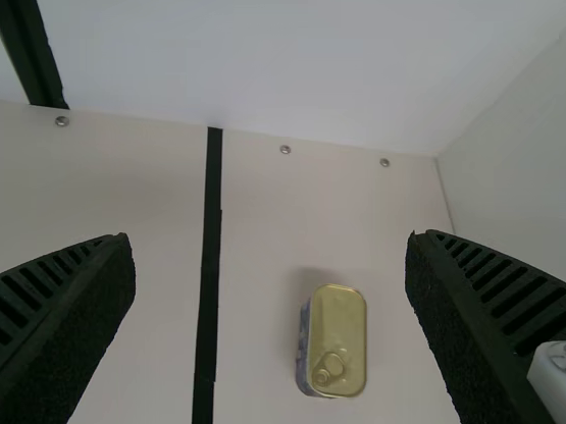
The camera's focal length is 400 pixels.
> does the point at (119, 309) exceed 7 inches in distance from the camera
No
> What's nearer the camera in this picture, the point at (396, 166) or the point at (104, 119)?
point at (104, 119)
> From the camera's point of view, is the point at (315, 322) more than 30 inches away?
No
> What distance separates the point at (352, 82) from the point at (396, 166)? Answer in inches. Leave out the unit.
6.0
